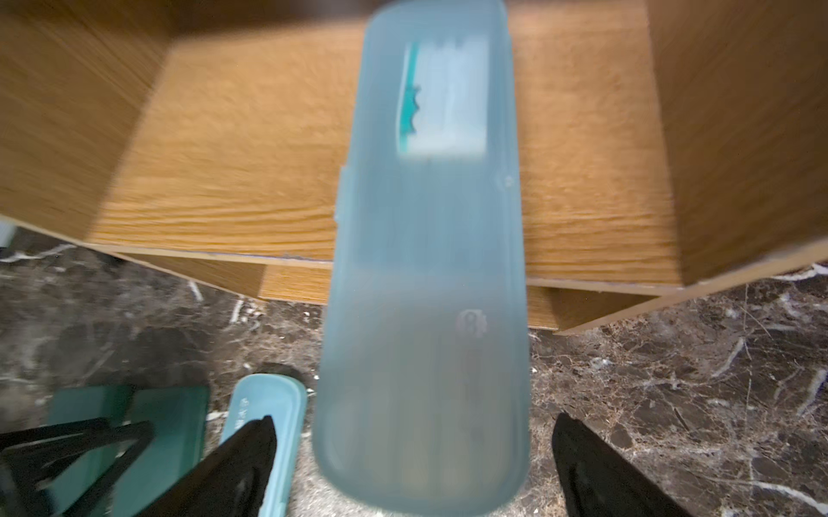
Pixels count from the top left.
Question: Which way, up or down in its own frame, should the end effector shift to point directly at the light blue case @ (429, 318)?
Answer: Shift up.

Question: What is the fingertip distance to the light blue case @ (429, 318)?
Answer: 34 mm from the fingertips.

